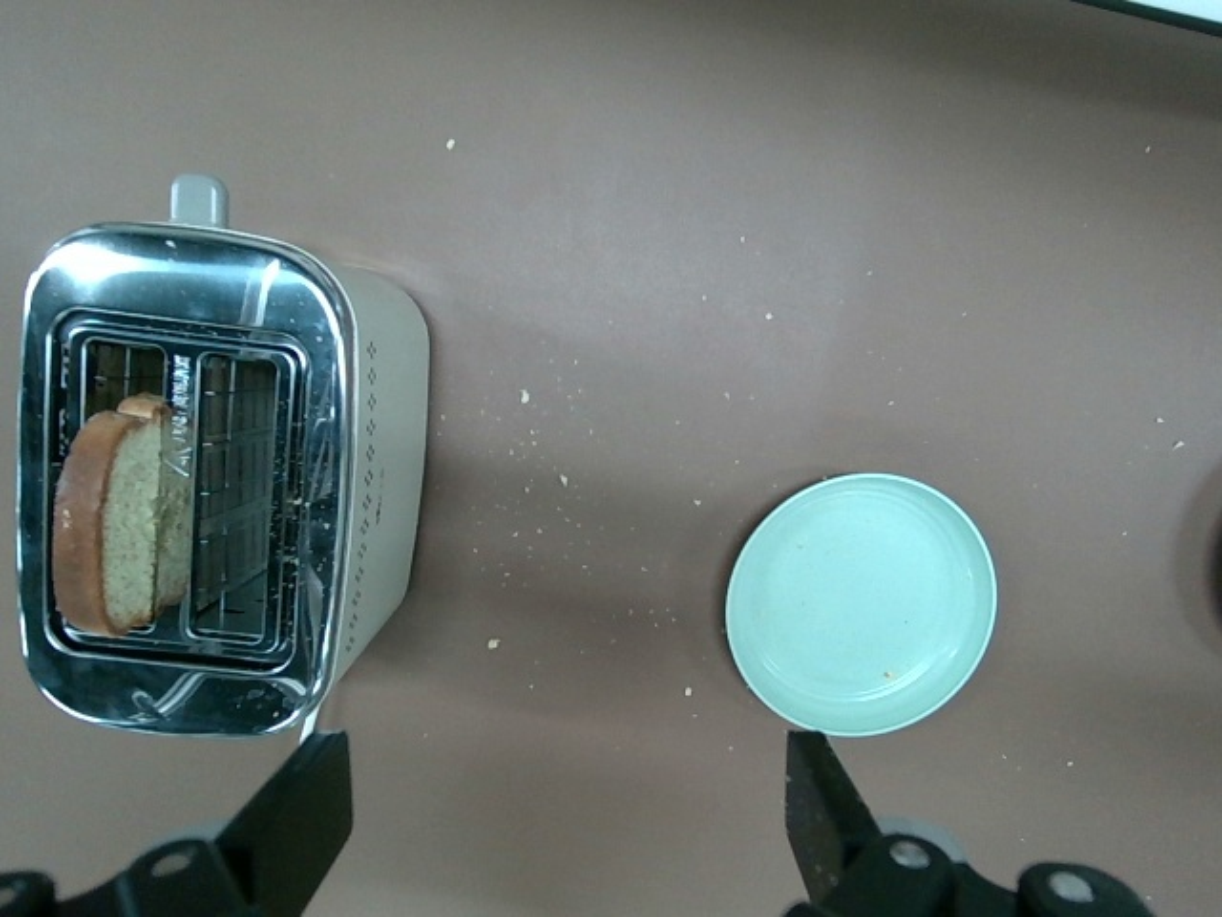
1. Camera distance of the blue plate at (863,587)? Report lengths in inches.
21.6 inches
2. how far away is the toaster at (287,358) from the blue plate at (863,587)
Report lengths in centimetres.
41.9 centimetres
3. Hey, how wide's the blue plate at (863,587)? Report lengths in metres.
0.198 metres
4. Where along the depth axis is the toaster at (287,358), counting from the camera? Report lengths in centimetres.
33.8 centimetres
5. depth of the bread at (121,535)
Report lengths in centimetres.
31.4 centimetres
